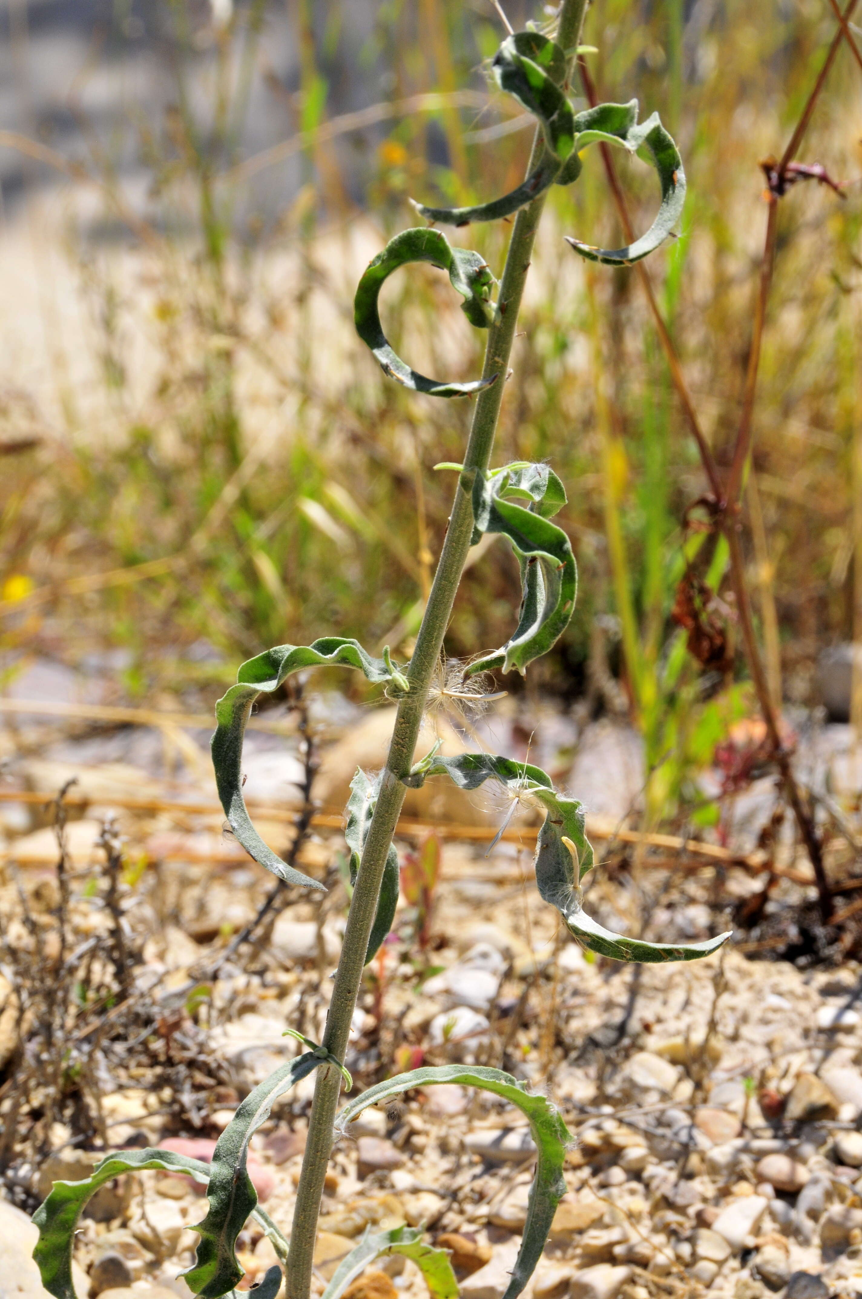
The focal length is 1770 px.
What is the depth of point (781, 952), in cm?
59.6
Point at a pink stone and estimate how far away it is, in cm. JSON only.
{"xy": [205, 1157], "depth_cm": 49.5}
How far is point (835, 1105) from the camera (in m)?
0.52
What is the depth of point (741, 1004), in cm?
57.0
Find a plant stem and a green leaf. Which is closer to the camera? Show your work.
Plant stem: pixel (736, 481), depth ≈ 57.7 cm
Green leaf: pixel (560, 852), depth ≈ 37.0 cm
Depths: 37.0 < 57.7
Answer: green leaf
